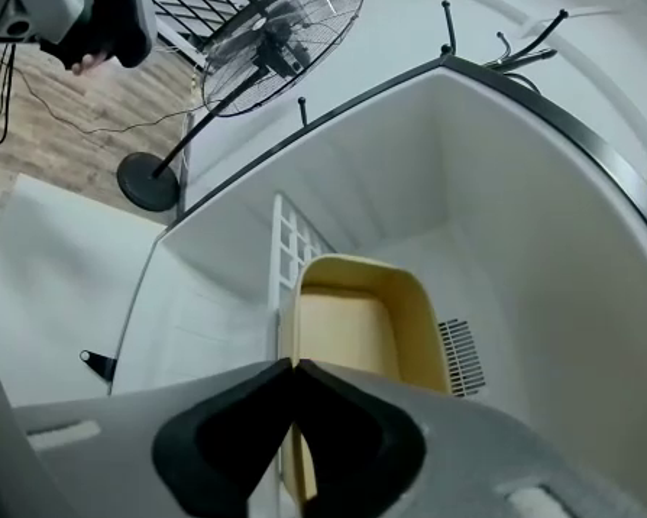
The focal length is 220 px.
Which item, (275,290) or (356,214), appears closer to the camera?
(275,290)

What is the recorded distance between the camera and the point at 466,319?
232 millimetres

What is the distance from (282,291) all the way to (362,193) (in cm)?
14.3

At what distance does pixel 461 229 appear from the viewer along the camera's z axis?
25.5cm

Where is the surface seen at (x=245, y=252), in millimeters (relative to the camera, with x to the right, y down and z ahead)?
(-113, -9, 304)

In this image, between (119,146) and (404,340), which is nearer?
(404,340)

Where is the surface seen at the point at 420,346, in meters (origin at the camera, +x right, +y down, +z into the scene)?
(0.075, 0.066, 0.156)

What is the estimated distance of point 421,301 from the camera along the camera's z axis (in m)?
0.163

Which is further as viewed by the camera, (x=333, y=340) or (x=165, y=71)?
(x=165, y=71)

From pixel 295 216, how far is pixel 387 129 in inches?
5.21

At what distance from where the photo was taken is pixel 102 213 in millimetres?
240

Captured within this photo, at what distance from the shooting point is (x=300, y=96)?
91.2cm

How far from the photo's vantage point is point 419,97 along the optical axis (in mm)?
160

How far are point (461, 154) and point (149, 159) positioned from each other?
1.536 m

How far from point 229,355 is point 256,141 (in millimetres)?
993

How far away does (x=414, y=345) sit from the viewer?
0.159m

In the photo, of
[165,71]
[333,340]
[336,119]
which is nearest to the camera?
[333,340]

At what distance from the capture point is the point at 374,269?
159 mm

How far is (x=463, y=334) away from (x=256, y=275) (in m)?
0.303

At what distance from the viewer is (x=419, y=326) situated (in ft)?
0.526

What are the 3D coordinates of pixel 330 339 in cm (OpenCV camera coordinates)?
(0.6, 5.7, 15.1)

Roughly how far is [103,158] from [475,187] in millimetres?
1532

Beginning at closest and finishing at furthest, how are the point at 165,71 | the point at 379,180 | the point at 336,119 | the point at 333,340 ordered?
the point at 333,340 → the point at 336,119 → the point at 379,180 → the point at 165,71
